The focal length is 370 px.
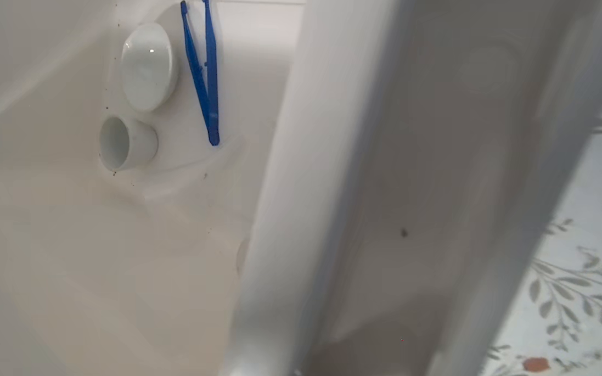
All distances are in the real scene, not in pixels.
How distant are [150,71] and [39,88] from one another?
0.331 feet

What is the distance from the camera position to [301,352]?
71 mm

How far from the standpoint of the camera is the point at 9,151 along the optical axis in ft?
0.874

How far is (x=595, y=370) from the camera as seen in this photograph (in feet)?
0.647

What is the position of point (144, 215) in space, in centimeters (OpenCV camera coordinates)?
(-13.5, 2.2, 29.6)

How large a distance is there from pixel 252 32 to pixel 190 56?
56 mm

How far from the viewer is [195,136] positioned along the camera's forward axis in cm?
28.2

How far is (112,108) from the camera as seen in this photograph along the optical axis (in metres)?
0.324

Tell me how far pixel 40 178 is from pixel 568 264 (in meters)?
0.359

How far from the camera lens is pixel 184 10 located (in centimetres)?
27.3

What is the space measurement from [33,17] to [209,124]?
0.172m

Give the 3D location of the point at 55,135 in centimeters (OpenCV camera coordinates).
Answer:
(-22.4, -4.6, 29.6)

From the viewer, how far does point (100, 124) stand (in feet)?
1.078

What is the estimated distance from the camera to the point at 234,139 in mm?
264

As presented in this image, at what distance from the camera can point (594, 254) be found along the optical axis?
0.194 metres

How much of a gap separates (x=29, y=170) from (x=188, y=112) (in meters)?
0.156

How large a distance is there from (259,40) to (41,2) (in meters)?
0.188

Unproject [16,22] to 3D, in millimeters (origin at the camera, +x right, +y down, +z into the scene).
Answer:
(-225, -126, 250)
